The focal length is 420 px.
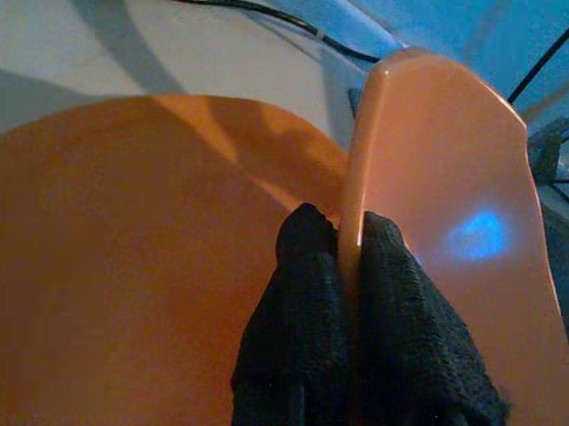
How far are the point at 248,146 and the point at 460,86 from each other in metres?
0.113

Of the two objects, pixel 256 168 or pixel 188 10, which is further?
pixel 188 10

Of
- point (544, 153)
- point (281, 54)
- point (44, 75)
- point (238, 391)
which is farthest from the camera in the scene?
point (544, 153)

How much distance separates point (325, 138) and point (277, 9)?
16.3 cm

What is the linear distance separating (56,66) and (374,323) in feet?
0.618

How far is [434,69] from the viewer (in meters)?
0.114

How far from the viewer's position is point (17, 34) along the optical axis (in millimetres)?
184

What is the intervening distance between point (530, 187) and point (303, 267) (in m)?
0.150

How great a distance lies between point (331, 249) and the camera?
7.7cm

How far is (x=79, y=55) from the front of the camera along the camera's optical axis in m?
0.199

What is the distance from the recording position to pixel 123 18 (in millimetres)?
229

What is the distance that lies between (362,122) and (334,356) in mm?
50

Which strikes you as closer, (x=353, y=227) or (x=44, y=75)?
(x=353, y=227)

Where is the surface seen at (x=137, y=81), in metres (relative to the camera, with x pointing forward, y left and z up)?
(0.212, 0.075, 0.067)

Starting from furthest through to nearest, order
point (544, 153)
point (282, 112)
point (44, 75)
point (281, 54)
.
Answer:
1. point (544, 153)
2. point (281, 54)
3. point (282, 112)
4. point (44, 75)

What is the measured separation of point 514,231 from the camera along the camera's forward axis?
0.181 meters

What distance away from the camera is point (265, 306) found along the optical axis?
0.226 feet

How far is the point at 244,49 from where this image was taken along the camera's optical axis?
0.287m

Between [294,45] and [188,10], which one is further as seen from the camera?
[294,45]

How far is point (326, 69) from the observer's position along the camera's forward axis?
34.7 centimetres

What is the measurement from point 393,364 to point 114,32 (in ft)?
0.738

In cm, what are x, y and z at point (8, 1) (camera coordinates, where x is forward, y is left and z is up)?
(18.9, 12.4, 9.6)

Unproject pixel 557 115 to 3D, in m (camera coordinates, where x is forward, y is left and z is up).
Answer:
(0.450, -0.308, 0.110)
